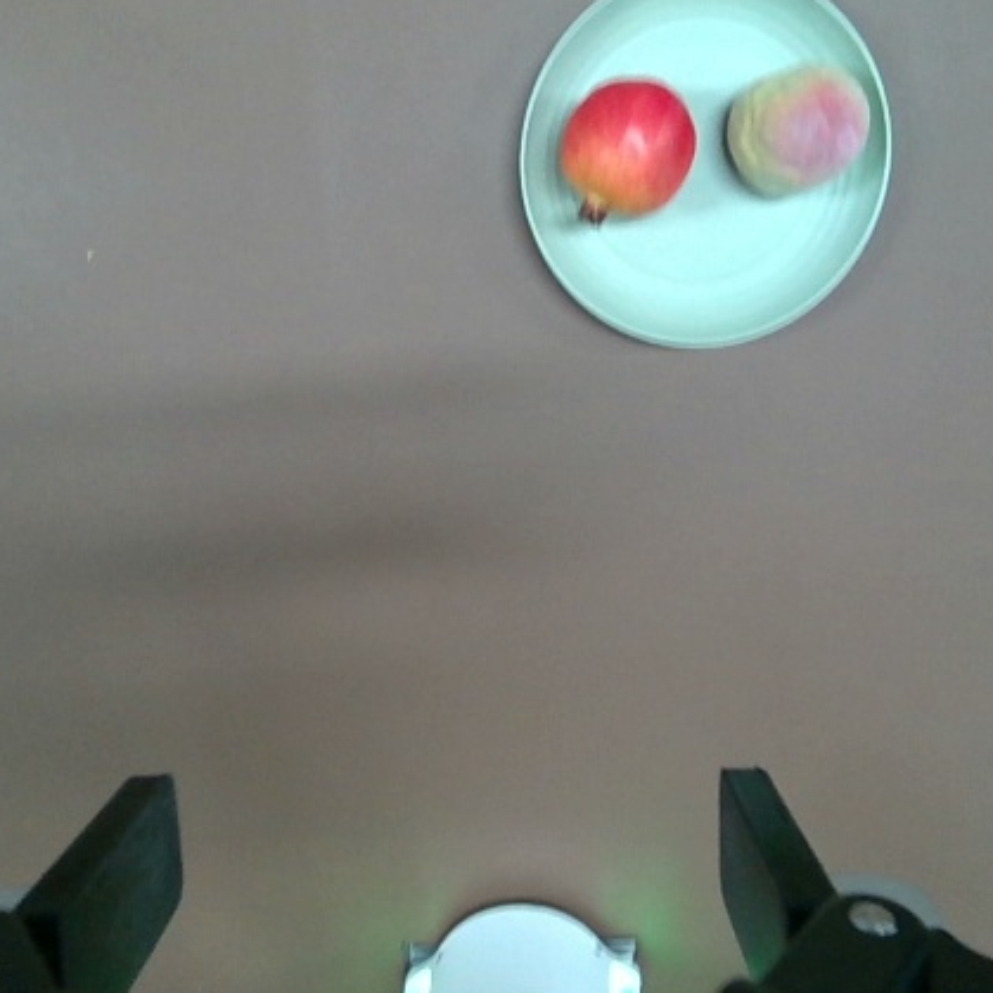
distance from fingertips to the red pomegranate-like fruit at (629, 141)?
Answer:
About 16 inches
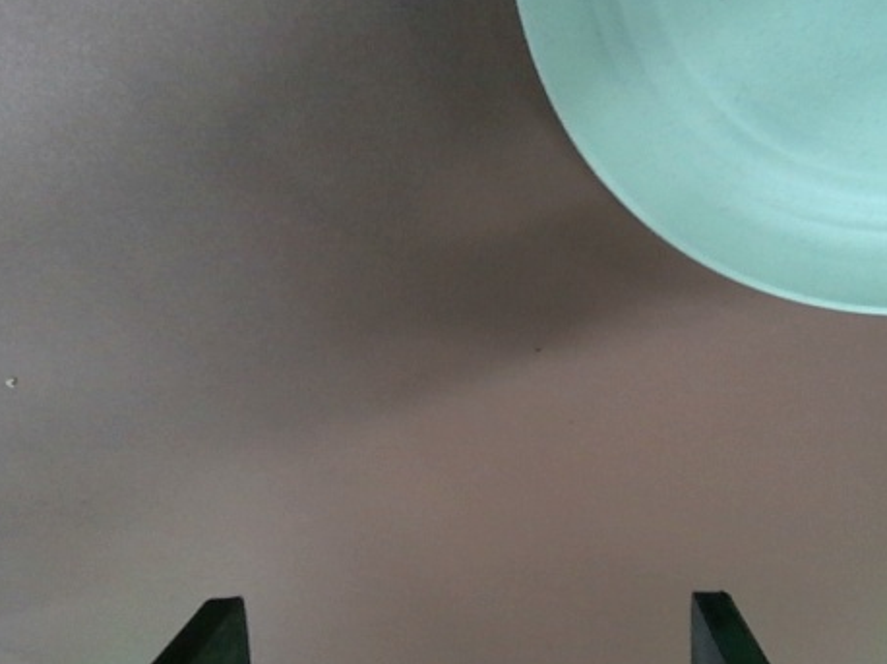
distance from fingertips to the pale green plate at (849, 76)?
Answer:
About 7 inches
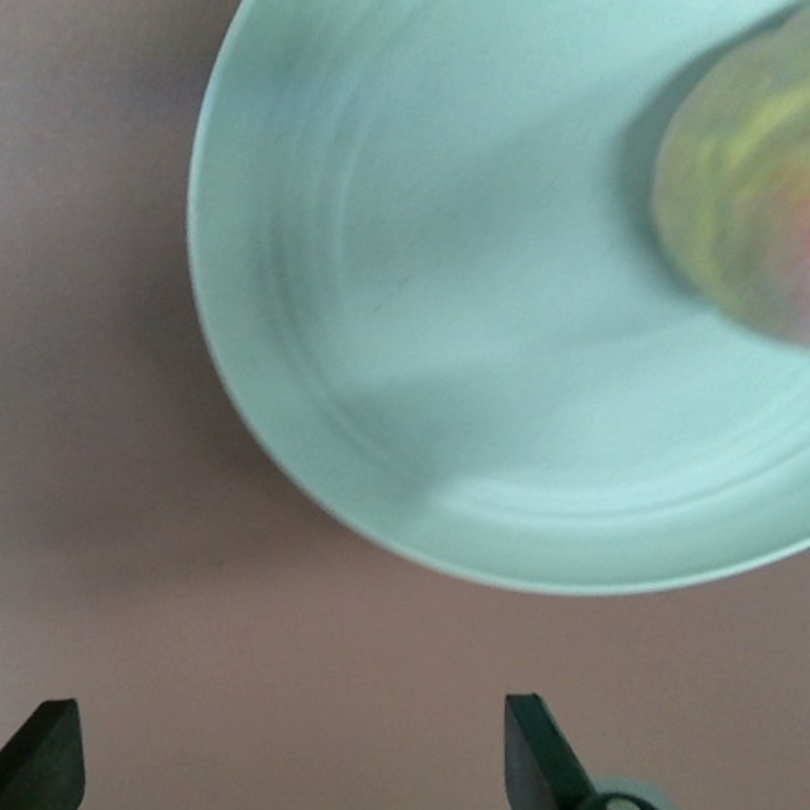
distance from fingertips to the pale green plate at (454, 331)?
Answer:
About 5 inches
